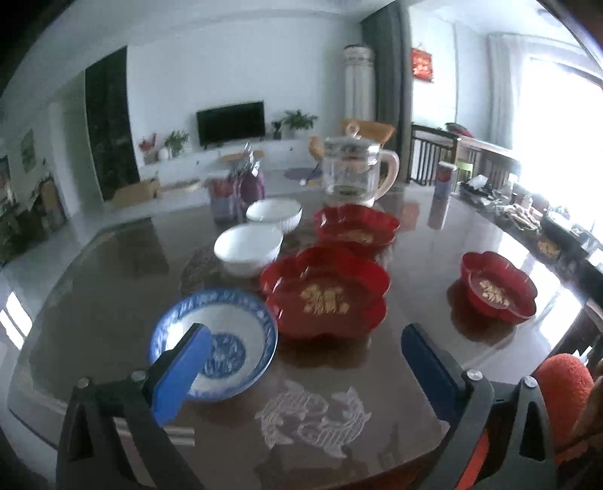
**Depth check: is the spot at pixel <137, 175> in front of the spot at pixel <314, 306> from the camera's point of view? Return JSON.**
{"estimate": false}

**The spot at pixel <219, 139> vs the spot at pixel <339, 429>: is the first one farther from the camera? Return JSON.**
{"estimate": true}

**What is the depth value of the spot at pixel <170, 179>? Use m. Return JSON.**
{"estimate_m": 2.52}

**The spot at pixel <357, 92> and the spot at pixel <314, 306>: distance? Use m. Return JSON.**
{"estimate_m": 2.86}

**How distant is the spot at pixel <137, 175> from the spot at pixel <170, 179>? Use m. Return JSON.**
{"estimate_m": 0.53}

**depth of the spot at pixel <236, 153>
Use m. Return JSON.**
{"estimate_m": 2.57}

